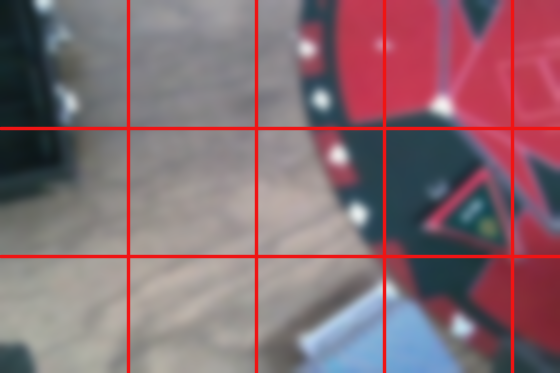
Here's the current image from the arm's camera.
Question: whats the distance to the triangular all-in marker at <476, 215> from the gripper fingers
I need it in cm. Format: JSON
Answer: {"estimate_cm": 26.9}

